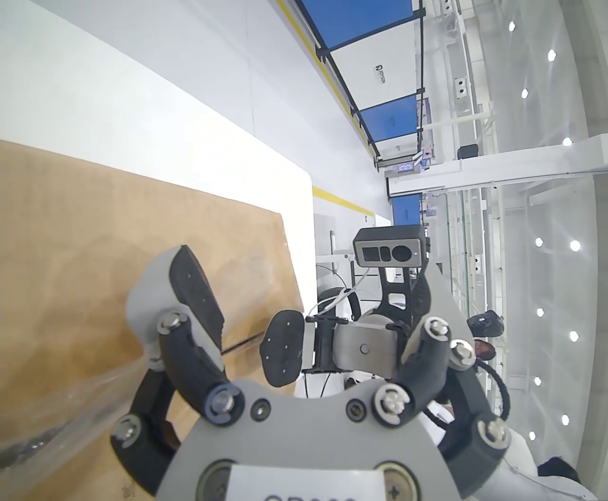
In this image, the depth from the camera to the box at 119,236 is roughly 0.118 m.
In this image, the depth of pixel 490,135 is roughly 4.915 m.
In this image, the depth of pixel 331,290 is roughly 2.185 m.
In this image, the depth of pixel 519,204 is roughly 5.112 m.
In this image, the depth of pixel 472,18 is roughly 4.367 m.
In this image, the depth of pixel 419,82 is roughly 3.015 m.
